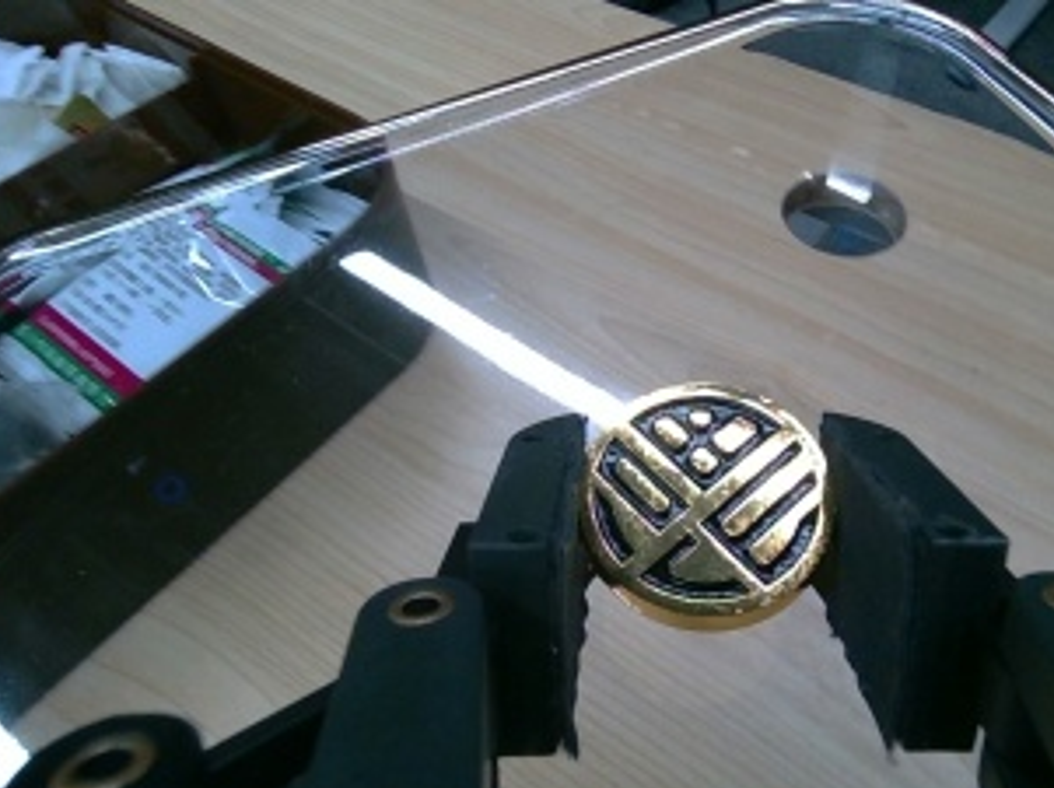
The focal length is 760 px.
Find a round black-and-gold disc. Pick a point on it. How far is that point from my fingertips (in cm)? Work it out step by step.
Where the fingertips would meet: pixel (696, 464), depth ≈ 11.2 cm
Round black-and-gold disc: pixel (705, 509), depth ≈ 9.1 cm
Ahead = object depth - fingertip depth = 9.1 - 11.2 = -2.1 cm
Right of the fingertips ≈ -0.1 cm
Down from the fingertips ≈ 0.4 cm
Total distance = √(ahead² + right² + down²) = √((-2.1)² + (-0.1)² + 0.4²) = 2.1 cm
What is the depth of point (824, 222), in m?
0.31
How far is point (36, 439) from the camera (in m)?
0.19
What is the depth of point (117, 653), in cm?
21.2
